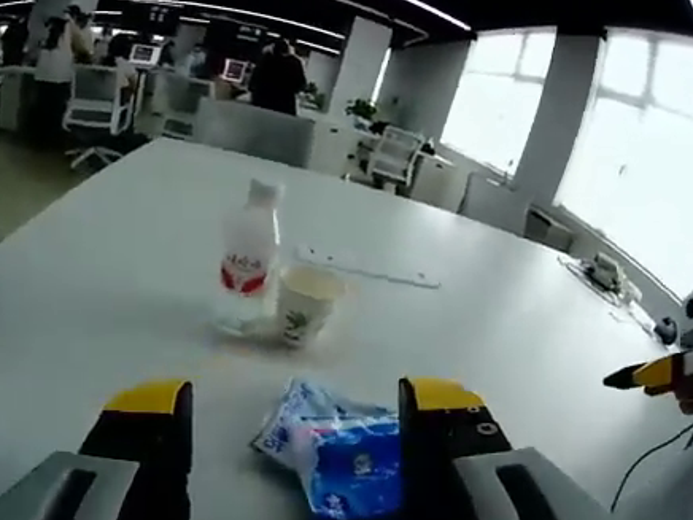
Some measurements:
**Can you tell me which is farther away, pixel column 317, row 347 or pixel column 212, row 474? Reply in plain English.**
Between pixel column 317, row 347 and pixel column 212, row 474, the more distant from the lens is pixel column 317, row 347.

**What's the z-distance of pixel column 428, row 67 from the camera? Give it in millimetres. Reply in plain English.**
Pixel column 428, row 67 appears at a camera distance of 4986 mm.

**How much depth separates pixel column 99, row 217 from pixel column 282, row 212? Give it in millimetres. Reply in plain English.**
Compared with pixel column 99, row 217, pixel column 282, row 212 is farther from the lens by 272 mm.

